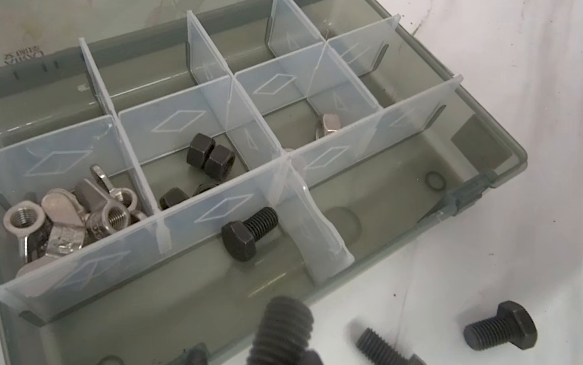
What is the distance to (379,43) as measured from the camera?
307 millimetres

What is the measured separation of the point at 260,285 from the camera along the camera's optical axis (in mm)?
233

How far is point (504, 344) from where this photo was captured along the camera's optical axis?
0.25 meters

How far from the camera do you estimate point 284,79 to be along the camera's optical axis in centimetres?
26.9

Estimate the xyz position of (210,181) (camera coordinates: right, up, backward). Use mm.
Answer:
(-56, 1, -256)

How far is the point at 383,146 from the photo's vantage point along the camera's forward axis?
29.1cm

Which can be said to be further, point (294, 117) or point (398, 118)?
point (294, 117)

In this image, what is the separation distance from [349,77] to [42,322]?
0.22 m

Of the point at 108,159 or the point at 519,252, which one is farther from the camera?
the point at 519,252

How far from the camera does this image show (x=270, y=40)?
12.67 inches

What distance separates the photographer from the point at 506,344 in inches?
9.85

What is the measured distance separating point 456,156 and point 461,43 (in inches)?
5.67

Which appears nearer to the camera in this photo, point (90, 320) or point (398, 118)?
point (90, 320)

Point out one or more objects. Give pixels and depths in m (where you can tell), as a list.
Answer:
- silver nut [332,125]
- organizer box [20,357]: 0.155 m

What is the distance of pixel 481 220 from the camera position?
290 mm

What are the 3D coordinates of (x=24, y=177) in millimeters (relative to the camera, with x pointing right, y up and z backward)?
(-147, 3, -199)

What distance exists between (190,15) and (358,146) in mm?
141

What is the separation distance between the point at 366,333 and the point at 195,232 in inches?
4.27
